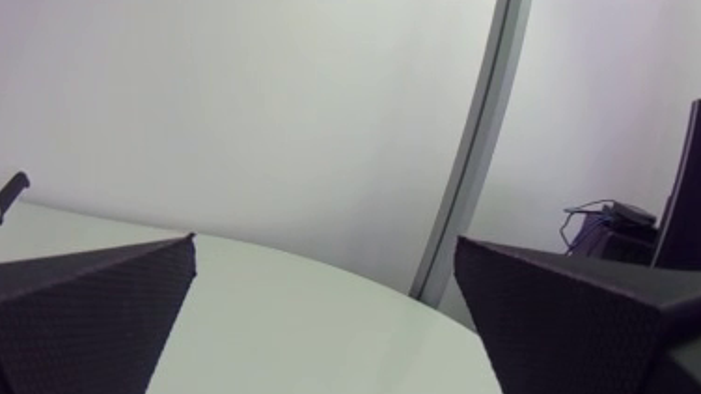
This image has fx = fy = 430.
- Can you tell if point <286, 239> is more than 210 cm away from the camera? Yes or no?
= No
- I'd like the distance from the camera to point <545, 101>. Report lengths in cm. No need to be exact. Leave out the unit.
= 108
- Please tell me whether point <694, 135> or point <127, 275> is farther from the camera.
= point <694, 135>
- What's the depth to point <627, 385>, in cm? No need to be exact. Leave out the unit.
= 5
